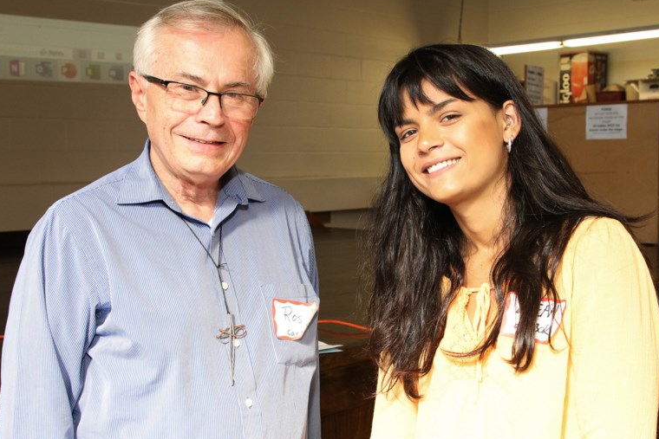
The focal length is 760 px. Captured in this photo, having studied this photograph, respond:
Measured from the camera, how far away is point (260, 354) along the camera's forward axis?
1.22m

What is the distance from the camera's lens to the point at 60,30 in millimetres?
4405

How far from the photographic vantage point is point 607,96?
4.21 meters

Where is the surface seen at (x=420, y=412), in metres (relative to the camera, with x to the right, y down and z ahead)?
(0.15, 0.32, 1.25)

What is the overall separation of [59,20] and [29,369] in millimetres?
3785

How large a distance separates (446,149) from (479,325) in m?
0.28

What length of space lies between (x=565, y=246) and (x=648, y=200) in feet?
9.63

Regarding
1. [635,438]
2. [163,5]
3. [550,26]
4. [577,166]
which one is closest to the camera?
[635,438]

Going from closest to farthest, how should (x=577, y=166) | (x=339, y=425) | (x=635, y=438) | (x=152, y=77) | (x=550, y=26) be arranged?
1. (x=635, y=438)
2. (x=152, y=77)
3. (x=339, y=425)
4. (x=577, y=166)
5. (x=550, y=26)

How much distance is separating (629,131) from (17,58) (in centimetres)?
329

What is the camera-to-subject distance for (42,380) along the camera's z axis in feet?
3.46

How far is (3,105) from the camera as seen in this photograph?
429 centimetres

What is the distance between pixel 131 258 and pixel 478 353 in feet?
1.79

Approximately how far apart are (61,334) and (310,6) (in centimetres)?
493

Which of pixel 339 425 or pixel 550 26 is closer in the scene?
pixel 339 425

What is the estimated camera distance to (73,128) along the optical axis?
14.9 feet

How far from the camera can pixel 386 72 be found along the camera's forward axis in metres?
6.11

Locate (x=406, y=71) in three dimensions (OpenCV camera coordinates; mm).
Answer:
(124, -240, 1241)

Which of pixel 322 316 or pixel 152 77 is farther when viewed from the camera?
pixel 322 316

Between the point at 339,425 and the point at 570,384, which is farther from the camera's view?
the point at 339,425

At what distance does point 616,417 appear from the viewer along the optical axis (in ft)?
3.35

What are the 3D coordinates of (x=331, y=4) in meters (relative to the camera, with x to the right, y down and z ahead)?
(0.02, -1.63, 5.81)

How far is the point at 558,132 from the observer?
13.0 ft
